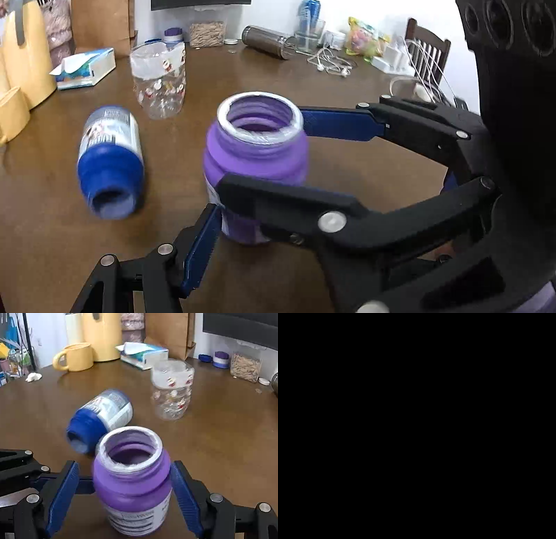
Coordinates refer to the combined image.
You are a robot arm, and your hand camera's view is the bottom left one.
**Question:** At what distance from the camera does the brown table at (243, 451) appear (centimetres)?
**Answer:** It's roughly 24.6 centimetres from the lens.

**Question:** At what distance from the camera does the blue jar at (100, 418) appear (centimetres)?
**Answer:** It's roughly 21.3 centimetres from the lens.

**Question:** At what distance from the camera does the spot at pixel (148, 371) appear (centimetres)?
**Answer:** It's roughly 51.3 centimetres from the lens.

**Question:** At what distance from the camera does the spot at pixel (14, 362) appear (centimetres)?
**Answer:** It's roughly 160.7 centimetres from the lens.

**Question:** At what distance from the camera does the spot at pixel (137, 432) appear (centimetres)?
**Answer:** It's roughly 12.8 centimetres from the lens.

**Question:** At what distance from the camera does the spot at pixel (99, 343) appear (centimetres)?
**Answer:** It's roughly 55.5 centimetres from the lens.

